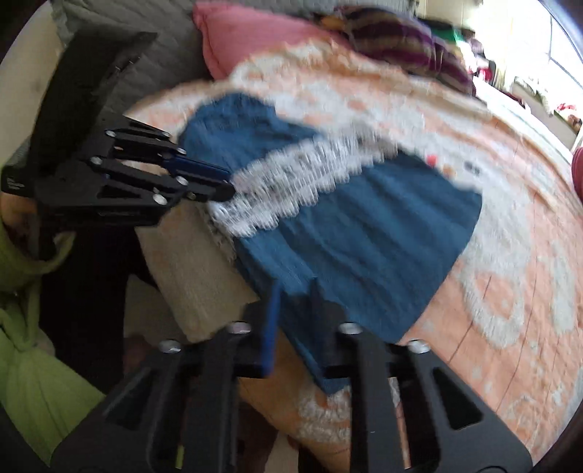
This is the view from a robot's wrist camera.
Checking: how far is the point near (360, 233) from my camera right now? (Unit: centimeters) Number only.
15.6
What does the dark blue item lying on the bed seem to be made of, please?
Fabric
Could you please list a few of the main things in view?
Bed, dark blue clothing, pillow, black grippers
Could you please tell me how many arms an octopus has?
Eight
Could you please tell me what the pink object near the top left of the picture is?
A pillow or cushion
